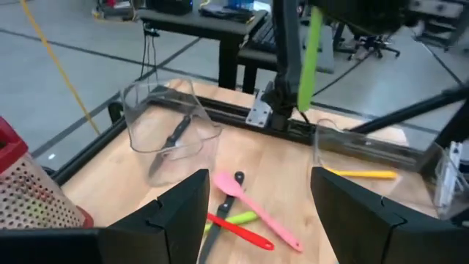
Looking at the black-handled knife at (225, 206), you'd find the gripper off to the right in this shot.
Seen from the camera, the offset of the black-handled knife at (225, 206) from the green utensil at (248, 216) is 1.6 inches to the left, 0.6 inches up and 0.3 inches forward.
